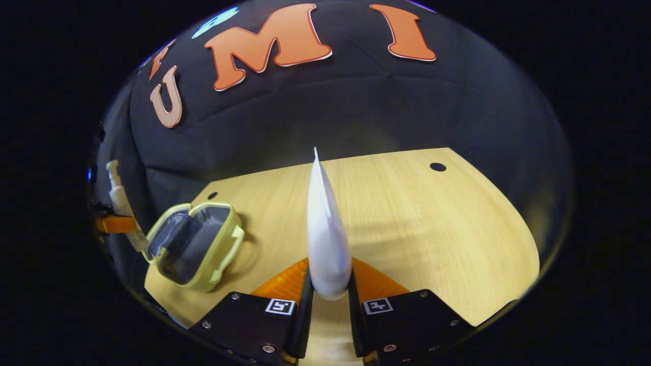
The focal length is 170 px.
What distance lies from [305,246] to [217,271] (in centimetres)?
20.0

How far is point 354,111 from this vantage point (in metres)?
0.412

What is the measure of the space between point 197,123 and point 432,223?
0.762m

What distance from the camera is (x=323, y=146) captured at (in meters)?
0.509

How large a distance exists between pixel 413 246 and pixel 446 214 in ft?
0.396

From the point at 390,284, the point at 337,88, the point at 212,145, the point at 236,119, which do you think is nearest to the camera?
the point at 390,284

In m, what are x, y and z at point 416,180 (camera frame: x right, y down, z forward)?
(0.245, -0.022, 0.394)

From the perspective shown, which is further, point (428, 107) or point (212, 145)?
point (212, 145)

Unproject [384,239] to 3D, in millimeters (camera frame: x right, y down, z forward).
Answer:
(110, 111, 280)

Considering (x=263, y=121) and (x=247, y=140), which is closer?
(x=263, y=121)

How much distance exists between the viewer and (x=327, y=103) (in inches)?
15.58

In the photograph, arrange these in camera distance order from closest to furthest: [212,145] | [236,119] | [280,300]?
[280,300] < [236,119] < [212,145]

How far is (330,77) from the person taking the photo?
1.091 ft

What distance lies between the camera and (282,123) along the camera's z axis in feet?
1.448

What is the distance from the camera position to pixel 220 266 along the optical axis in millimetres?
243

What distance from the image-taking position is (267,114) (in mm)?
411

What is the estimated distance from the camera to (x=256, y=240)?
0.337m

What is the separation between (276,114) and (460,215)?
22.00 inches

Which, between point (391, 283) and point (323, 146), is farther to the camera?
point (323, 146)

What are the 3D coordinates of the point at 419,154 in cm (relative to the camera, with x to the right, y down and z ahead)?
(32.7, -13.2, 49.4)

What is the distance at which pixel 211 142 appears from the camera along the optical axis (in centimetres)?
46.6

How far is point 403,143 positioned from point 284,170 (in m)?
0.435

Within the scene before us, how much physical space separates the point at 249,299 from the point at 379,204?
34.0cm
